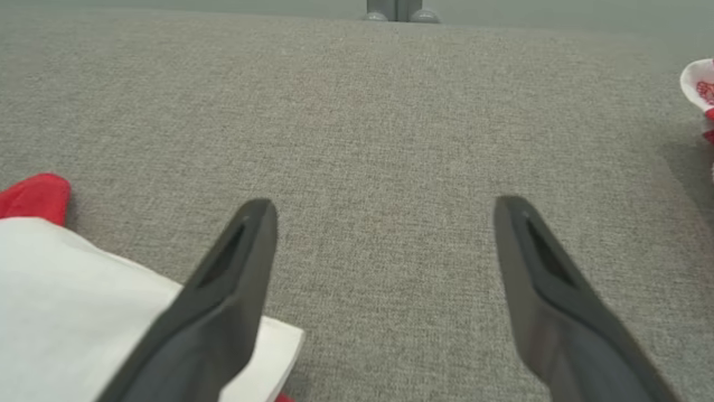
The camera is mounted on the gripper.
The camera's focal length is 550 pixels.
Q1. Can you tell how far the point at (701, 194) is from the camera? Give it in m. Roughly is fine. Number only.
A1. 0.24

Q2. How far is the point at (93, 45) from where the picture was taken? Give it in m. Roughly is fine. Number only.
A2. 0.35

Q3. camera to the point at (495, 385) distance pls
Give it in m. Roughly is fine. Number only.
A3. 0.18

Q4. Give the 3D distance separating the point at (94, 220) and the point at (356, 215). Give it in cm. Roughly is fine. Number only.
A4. 11

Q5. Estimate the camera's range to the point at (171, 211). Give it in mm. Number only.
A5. 238

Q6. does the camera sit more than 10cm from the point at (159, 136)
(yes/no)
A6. Yes.

